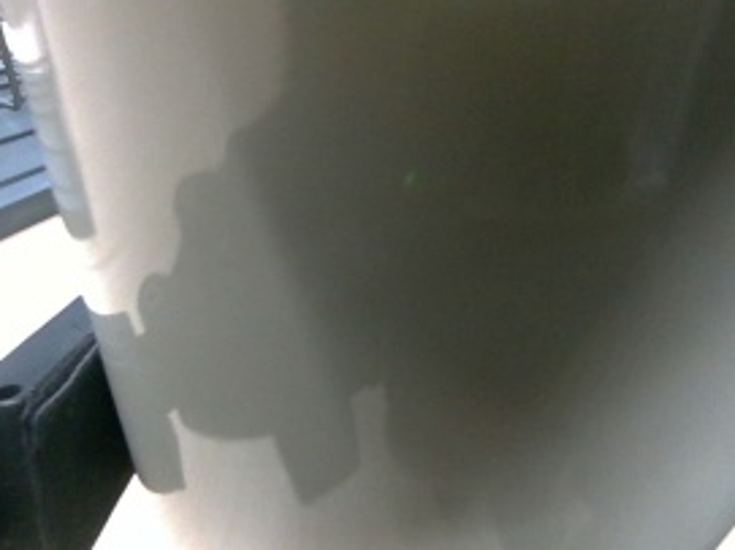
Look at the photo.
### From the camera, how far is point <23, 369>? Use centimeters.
Roughly 6.8 cm from the viewpoint.

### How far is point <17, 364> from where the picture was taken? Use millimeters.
The camera is 69 mm from point <17, 364>.

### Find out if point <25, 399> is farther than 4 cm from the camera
yes

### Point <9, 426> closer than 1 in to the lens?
no

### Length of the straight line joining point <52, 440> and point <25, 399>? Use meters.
roughly 0.006 m

